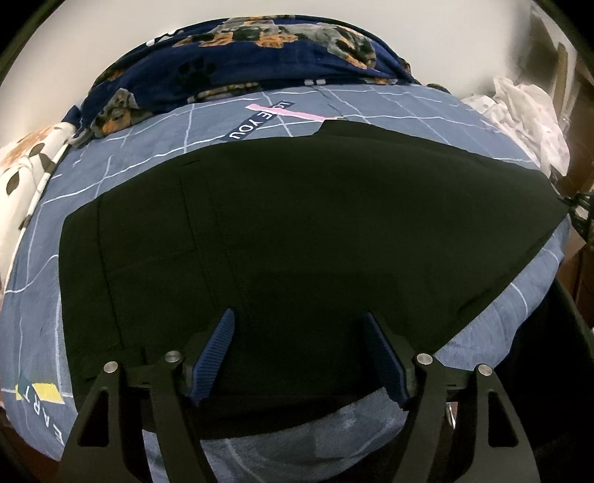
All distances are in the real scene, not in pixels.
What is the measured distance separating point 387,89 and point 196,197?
514 millimetres

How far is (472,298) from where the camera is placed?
12.3cm

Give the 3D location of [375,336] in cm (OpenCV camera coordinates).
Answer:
(3.4, 3.7, 9.1)

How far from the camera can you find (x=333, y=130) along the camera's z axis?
8.41 inches

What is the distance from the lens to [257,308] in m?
0.109

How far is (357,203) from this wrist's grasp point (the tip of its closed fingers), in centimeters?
7.5

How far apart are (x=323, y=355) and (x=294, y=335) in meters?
0.018

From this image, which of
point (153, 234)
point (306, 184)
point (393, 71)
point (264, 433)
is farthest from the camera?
point (393, 71)

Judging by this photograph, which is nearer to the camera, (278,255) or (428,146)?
(278,255)

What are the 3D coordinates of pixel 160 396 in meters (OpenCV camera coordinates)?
(-0.038, 0.040, 0.045)

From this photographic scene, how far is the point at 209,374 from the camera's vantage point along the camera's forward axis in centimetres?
6.6

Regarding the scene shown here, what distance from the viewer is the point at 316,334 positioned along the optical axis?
10.6 cm

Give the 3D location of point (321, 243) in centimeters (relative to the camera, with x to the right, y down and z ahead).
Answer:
(1.3, -0.4, 12.4)

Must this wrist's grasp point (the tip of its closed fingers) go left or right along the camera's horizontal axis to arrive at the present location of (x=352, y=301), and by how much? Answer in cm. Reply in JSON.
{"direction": "right", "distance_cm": 2.9}

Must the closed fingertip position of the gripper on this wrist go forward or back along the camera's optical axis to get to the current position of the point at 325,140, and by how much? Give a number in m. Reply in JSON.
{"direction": "forward", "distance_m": 0.028}

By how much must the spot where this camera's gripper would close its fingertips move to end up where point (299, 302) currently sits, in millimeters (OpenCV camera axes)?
(1, -10, -19)

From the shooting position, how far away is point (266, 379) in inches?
3.76

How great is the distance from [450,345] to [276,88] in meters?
0.449

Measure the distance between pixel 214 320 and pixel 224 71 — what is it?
40.1 centimetres

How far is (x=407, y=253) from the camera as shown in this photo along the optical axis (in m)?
0.128

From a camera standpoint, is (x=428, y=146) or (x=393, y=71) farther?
(x=393, y=71)

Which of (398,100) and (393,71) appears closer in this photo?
(398,100)

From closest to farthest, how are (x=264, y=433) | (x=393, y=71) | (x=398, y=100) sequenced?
(x=264, y=433), (x=398, y=100), (x=393, y=71)

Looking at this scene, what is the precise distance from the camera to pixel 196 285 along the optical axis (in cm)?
10.9

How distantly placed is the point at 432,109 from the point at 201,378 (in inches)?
22.71

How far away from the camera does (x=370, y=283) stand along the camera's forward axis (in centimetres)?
11.8

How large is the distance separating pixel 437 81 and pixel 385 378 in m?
1.059
